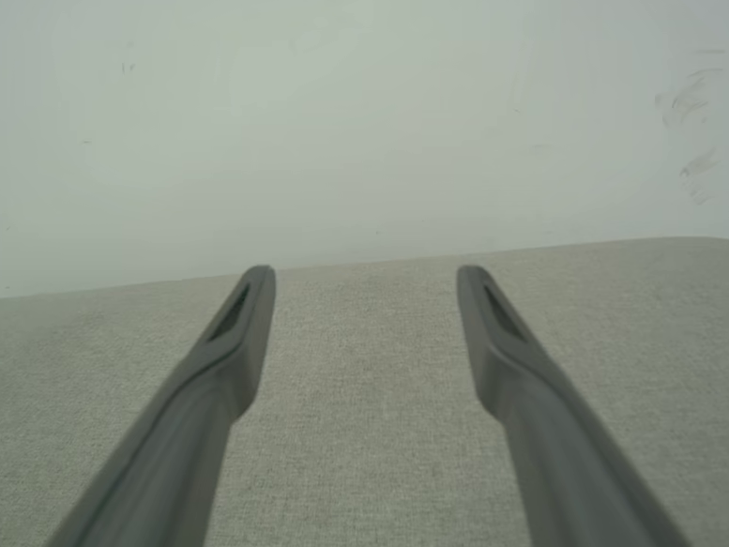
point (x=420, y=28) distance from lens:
563 millimeters
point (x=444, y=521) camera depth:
226 millimeters
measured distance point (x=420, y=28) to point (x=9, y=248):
768 millimeters
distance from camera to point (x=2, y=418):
335 millimeters
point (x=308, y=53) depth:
589 millimeters
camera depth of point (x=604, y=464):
62 millimeters
